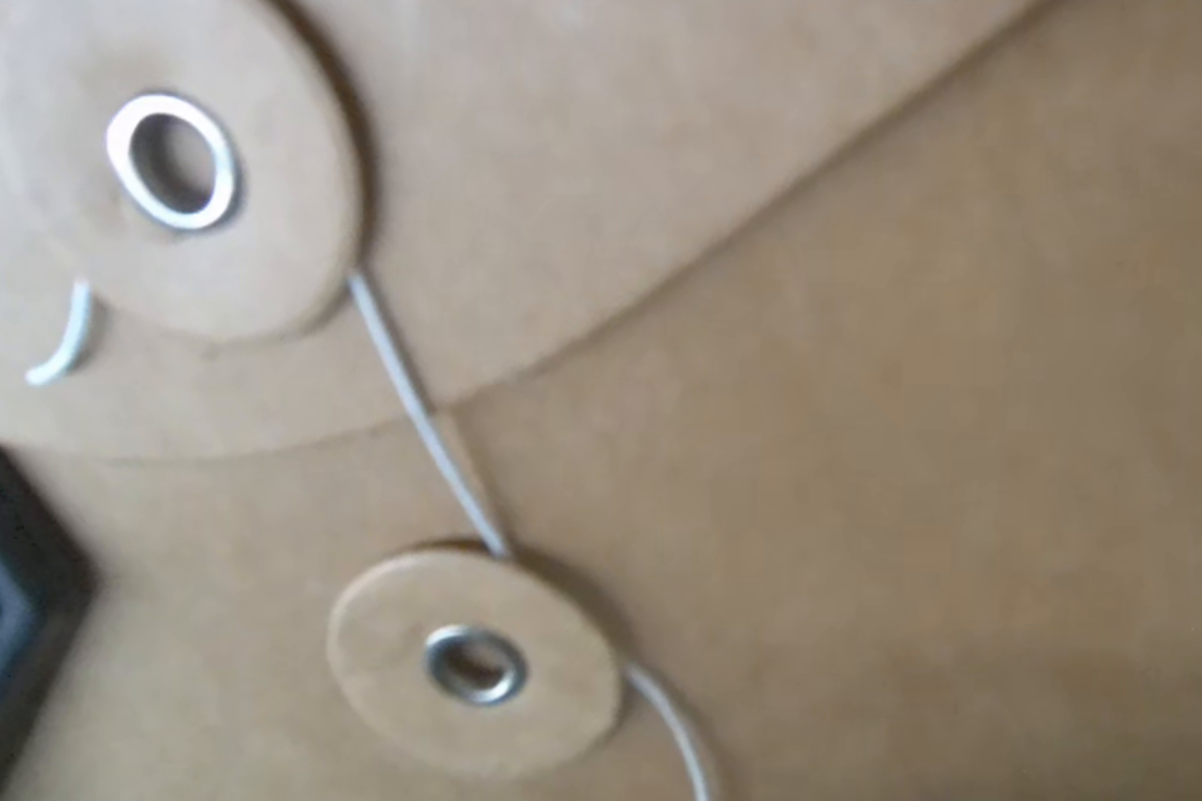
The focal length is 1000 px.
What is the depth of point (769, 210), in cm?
6.0
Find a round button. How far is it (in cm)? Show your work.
Pixel: (474, 664)
Edge pixels: (332, 617), (617, 712)
Apparent size = sqrt((617 - 332)^2 + (712 - 617)^2) = 300 px
Real size: about 2.3 cm
Depth = focal length * real size / apparent size = 1000 * 2.3 / 300 = 7.7 cm
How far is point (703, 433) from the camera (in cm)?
6.8
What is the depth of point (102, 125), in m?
0.061
